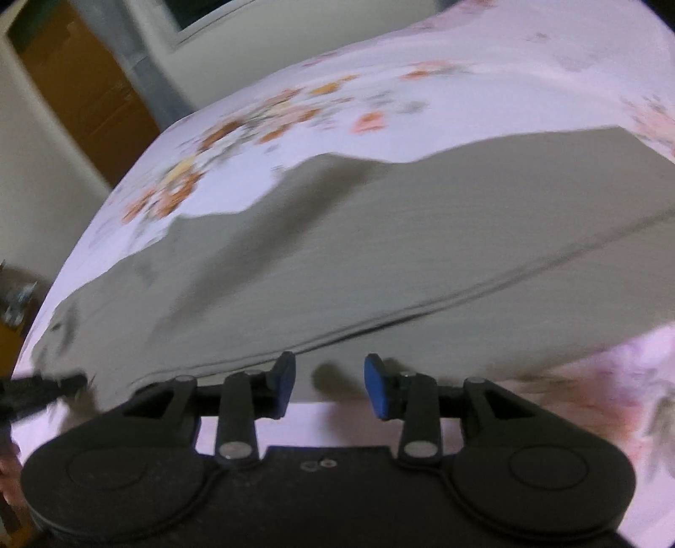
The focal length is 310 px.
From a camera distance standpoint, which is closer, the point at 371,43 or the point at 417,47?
the point at 417,47

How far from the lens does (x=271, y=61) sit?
1496 mm

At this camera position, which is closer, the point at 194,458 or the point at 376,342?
the point at 194,458

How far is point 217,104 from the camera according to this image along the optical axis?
1.023 m

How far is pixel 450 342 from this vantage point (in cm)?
17.3

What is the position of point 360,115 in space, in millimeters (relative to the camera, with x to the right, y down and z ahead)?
(42, -249, 408)

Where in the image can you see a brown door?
[85,100]

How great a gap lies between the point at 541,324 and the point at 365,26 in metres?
1.899

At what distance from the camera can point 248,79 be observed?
1.580 m

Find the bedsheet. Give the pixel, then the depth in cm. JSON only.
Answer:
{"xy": [464, 84], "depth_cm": 36.2}

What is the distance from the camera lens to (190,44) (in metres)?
1.360

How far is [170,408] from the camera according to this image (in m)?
0.070

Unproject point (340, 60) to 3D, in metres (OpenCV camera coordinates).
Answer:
(0.023, -0.650, 0.731)

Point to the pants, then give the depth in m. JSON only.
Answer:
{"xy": [401, 252], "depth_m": 0.225}

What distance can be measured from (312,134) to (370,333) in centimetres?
34.4

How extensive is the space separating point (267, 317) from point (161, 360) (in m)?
0.103

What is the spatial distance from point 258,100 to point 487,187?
0.746 m

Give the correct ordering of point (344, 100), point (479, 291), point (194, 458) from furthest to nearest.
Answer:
point (344, 100) → point (479, 291) → point (194, 458)

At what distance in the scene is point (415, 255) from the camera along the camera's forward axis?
0.220 metres

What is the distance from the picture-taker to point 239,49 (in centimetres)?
142.3
